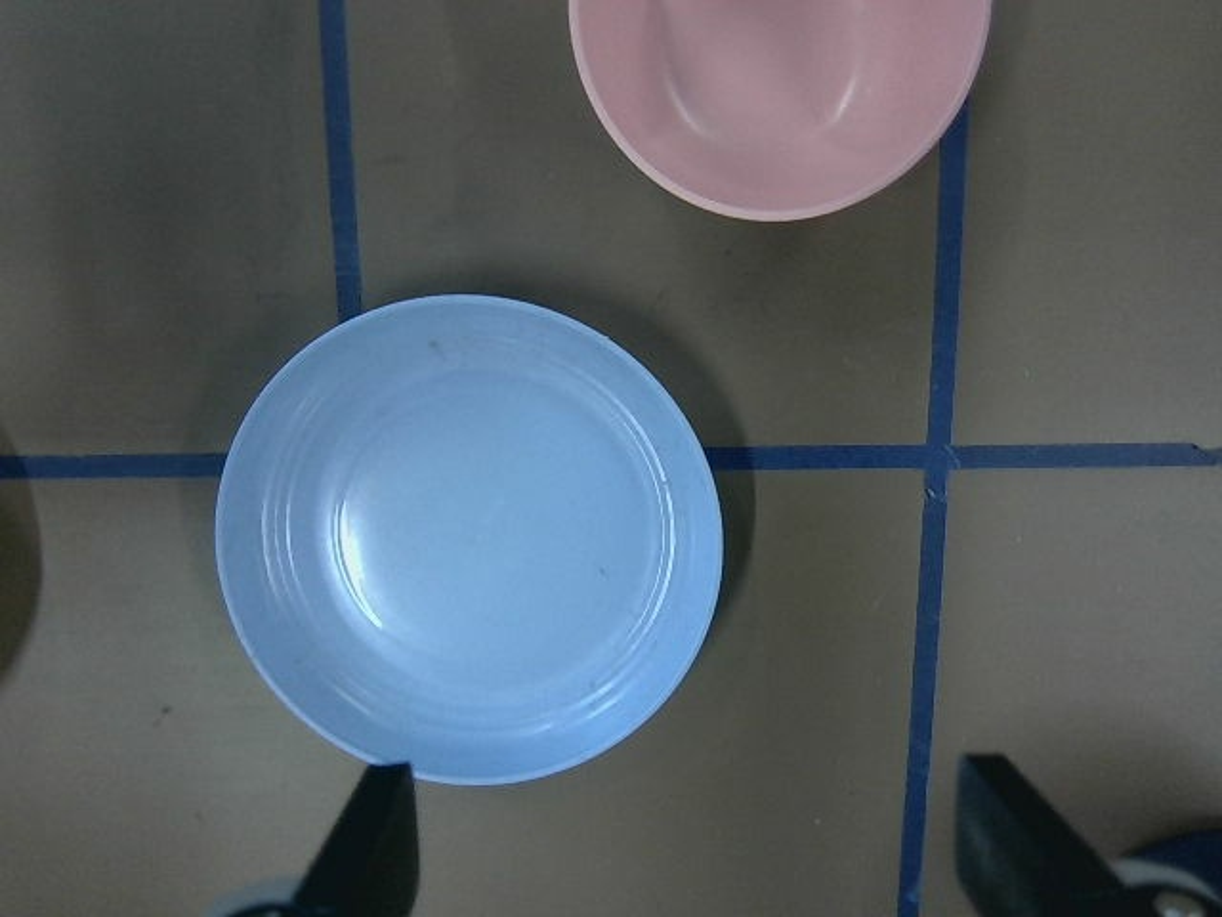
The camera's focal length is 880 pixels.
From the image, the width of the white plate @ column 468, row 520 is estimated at 201 mm.
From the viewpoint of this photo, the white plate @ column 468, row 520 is 369 mm away.
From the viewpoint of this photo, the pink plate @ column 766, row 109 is 335 mm away.
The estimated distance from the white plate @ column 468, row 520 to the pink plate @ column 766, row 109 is 201 mm.
